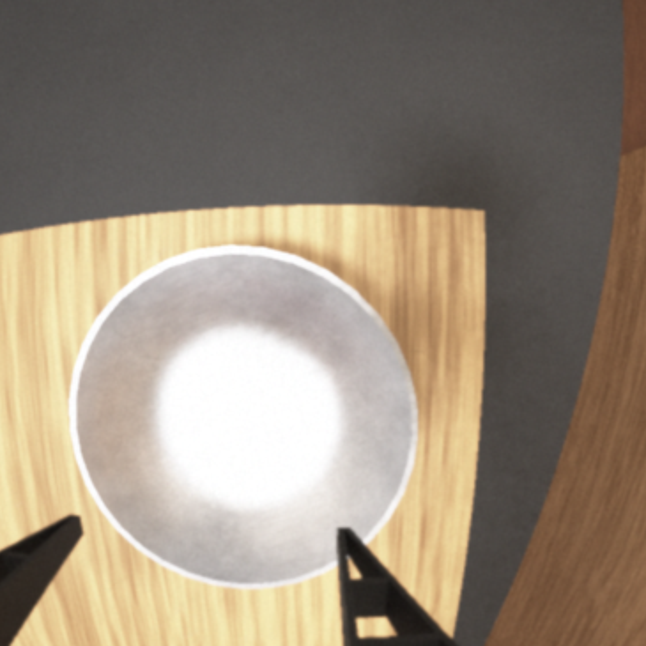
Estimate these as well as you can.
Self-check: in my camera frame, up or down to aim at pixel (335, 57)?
up
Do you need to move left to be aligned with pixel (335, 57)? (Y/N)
N
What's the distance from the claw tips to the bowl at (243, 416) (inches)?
6.0
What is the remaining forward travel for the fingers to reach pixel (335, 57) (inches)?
6.5
